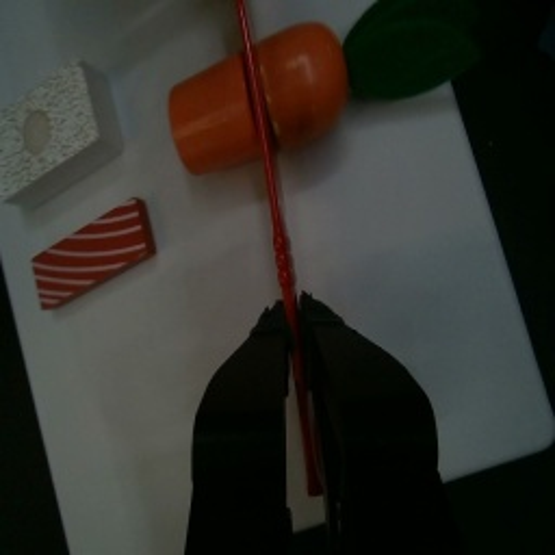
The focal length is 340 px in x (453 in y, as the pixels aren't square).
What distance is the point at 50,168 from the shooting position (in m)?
0.186

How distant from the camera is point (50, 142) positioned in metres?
0.186

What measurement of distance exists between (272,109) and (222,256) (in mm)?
68

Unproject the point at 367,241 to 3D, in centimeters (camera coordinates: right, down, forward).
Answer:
(4.4, -1.3, 17.2)

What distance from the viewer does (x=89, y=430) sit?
20.1 cm

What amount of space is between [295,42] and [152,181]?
101 mm

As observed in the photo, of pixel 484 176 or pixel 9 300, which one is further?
pixel 9 300

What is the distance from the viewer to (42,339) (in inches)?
8.22

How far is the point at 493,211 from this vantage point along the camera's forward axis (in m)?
0.163

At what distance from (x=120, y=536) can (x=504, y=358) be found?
21.9cm

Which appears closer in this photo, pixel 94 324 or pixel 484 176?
pixel 484 176

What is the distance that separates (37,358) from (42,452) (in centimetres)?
4.4

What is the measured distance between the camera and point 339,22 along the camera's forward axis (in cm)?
17.3

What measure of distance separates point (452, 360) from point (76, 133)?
21.3 cm

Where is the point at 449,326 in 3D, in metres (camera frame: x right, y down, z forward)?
(0.082, 0.018, 0.164)

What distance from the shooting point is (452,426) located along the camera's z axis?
0.533 feet

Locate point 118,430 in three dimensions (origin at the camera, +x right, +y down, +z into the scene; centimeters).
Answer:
(-9.4, 6.8, 19.7)

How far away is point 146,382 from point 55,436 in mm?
68

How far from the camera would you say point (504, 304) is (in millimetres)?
159

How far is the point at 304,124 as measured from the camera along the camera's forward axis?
14.9cm
